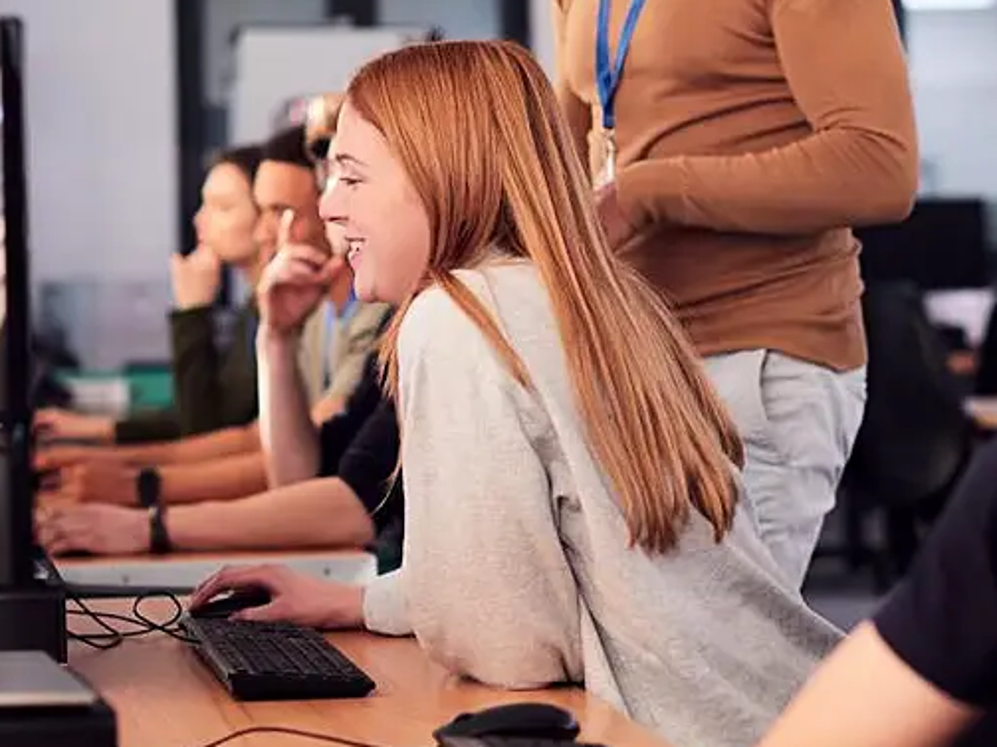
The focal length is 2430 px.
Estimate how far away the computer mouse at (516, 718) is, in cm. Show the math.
Endpoints: (438, 728), (580, 729)
Real size ≈ 9.6 cm
Size in the image = sqrt((580 - 438)^2 + (729 - 728)^2) = 142 px
Distance from the camera = focal length * real size / size in the image = 2430 * 9.6 / 142 = 164.3 cm
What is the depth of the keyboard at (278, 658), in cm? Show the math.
Endpoints: (199, 661), (366, 673)
Real size ≈ 13.7 cm
Size in the image = sqrt((366 - 199)^2 + (673 - 661)^2) = 167 px
Distance from the camera = focal length * real size / size in the image = 2430 * 13.7 / 167 = 199.3 cm
